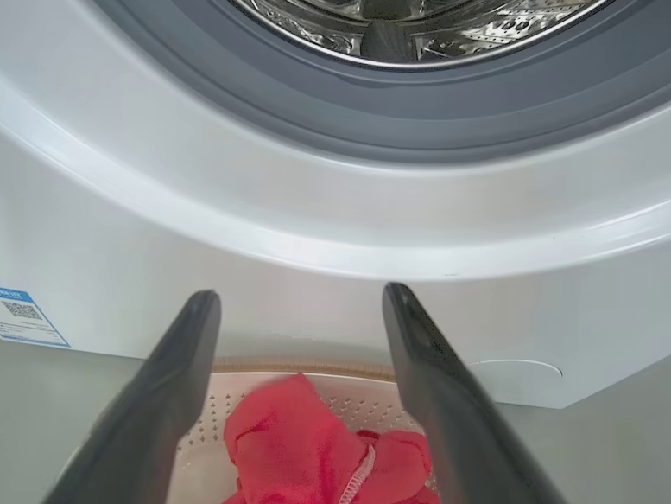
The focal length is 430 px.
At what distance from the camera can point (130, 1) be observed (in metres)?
0.145

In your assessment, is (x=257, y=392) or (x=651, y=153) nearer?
(x=651, y=153)

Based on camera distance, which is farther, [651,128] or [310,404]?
[310,404]

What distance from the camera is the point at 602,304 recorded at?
280 millimetres

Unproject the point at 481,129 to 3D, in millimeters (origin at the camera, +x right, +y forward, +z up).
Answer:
(66, 192, 56)

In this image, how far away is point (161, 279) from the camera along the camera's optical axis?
27.5 centimetres

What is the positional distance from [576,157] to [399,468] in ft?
0.629

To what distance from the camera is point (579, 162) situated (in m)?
0.208

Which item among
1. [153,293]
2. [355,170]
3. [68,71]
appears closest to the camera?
[68,71]

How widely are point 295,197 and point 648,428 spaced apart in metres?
0.477

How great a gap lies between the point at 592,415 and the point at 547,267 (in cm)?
31.0

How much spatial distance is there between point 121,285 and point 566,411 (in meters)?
0.453

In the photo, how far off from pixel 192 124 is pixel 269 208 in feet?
0.218

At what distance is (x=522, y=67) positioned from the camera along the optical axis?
0.208m

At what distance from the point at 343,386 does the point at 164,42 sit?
25.7cm

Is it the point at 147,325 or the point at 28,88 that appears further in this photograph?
the point at 147,325

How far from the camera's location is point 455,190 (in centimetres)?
22.6

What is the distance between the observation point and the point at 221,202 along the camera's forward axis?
23.3 centimetres

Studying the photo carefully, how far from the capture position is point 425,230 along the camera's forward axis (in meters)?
0.251

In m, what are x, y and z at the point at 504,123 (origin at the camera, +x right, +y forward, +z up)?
(0.076, 0.189, 0.057)

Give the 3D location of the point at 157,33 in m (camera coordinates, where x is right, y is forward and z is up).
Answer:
(-0.069, 0.155, 0.085)

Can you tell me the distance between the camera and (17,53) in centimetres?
15.8

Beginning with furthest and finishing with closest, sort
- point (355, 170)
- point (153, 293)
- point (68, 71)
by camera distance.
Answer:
point (153, 293)
point (355, 170)
point (68, 71)
